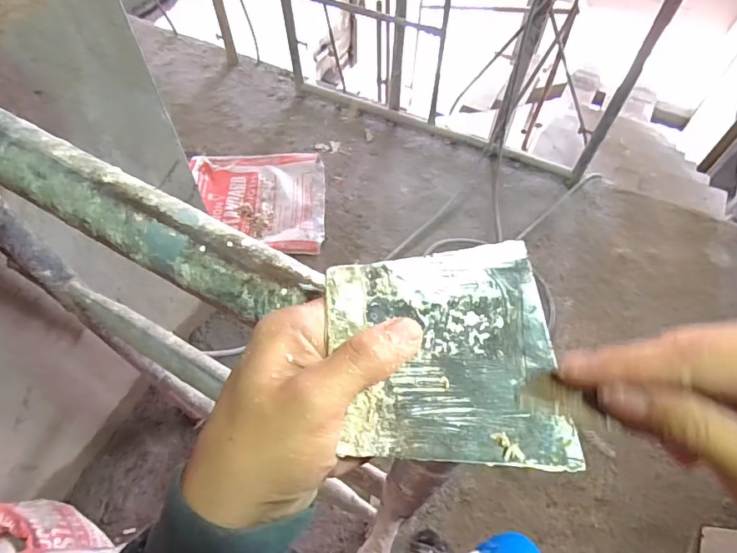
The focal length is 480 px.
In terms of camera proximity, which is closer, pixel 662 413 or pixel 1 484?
pixel 662 413

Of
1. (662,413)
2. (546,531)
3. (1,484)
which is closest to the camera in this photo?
(662,413)

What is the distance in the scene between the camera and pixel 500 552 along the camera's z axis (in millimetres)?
680

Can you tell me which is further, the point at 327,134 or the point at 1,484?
the point at 327,134

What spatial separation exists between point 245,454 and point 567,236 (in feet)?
5.750

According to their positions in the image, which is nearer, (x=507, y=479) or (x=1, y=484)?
(x=1, y=484)

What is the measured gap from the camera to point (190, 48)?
7.028 ft

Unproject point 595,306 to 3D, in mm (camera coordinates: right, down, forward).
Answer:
(768, 103, 1626)

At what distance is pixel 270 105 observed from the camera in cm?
206.5

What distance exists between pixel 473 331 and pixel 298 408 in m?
0.087

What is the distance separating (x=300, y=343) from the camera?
7.93 inches

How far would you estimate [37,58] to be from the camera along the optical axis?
722 mm

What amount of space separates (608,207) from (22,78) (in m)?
1.738

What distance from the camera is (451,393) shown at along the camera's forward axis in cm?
20.3

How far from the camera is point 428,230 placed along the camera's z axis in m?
1.685

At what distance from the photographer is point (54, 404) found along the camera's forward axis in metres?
1.065

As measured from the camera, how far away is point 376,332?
0.663 ft

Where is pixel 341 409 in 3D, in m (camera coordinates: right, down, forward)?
(-0.010, 0.051, 0.184)

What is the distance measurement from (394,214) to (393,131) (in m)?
0.443

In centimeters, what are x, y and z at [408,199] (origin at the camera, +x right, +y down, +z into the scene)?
(15.0, -28.9, 178.4)

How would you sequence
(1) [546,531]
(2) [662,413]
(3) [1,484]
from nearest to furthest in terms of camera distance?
(2) [662,413]
(3) [1,484]
(1) [546,531]

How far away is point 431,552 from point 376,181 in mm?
1221

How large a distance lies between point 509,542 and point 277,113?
71.77 inches
